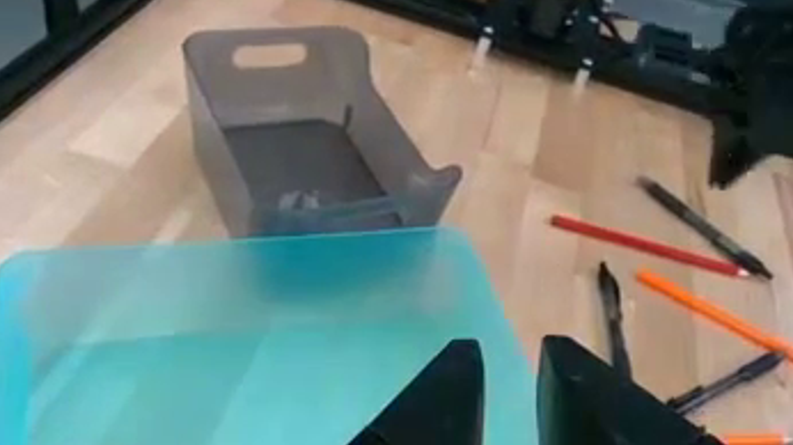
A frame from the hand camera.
gap fingertips the teal bin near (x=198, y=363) (m)	0.356
